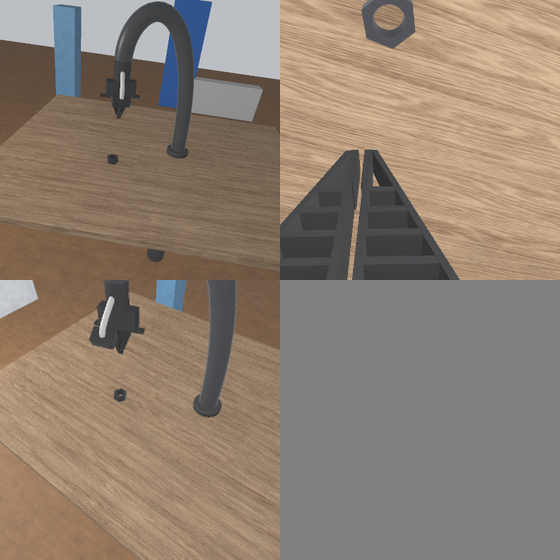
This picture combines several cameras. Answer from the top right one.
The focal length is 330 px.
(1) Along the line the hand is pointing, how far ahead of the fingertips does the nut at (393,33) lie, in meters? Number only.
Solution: 0.168
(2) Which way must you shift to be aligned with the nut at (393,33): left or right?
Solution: right
